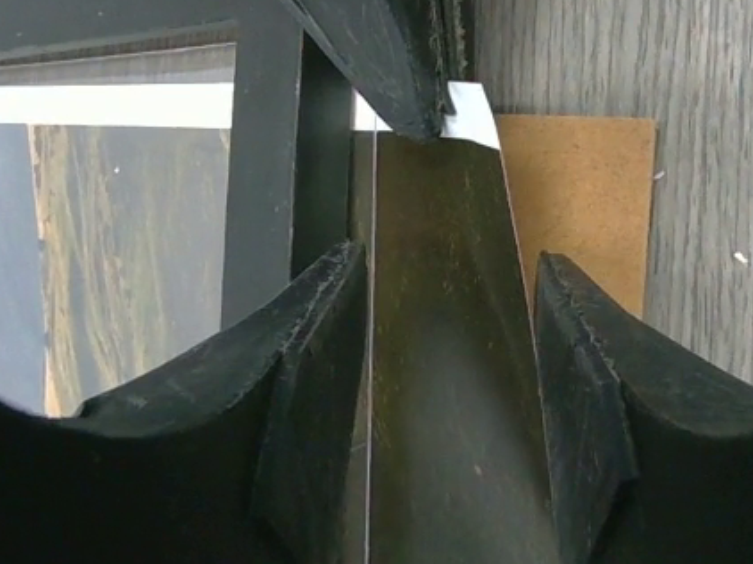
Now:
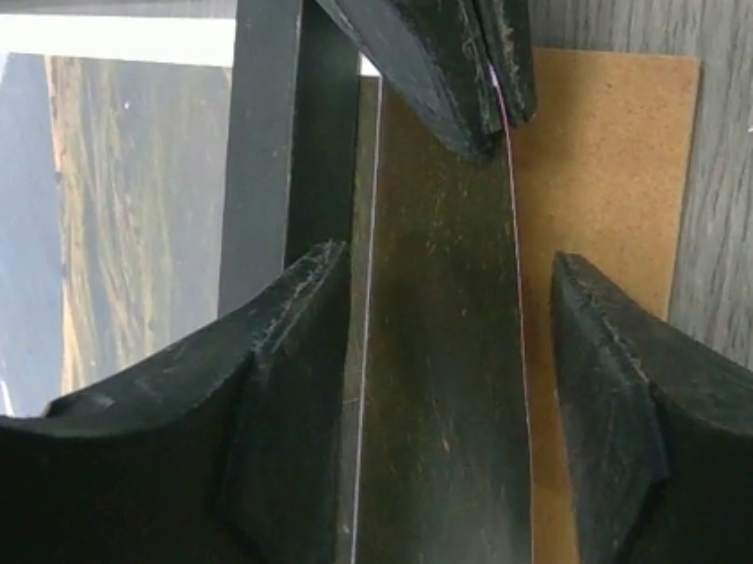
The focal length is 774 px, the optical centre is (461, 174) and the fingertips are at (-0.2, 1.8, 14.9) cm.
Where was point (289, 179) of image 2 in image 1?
[291, 232]
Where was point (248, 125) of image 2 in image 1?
[248, 183]
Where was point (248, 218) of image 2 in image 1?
[249, 273]
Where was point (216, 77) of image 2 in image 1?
[213, 139]
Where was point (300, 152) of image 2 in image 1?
[301, 206]
